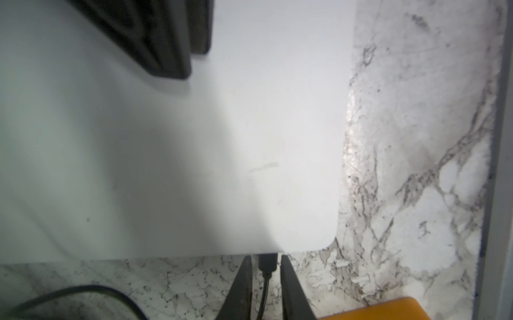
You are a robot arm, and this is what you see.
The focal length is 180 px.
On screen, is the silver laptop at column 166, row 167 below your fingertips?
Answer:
No.
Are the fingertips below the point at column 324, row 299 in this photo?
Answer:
No.
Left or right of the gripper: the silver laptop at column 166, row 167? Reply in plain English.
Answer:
To reach the silver laptop at column 166, row 167, the hand has to go left.
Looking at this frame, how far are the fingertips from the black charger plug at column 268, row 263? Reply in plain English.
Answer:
The black charger plug at column 268, row 263 is located 0.003m from the end effector's fingertips.
